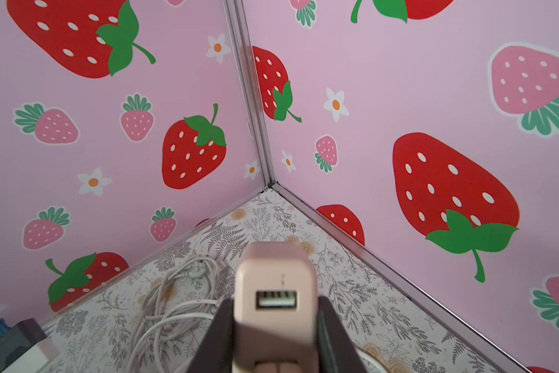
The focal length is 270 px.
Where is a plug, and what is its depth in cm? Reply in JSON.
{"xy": [275, 302], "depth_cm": 8.3}
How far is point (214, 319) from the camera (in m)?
0.082
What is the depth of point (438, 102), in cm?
35.8
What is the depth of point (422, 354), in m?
0.417
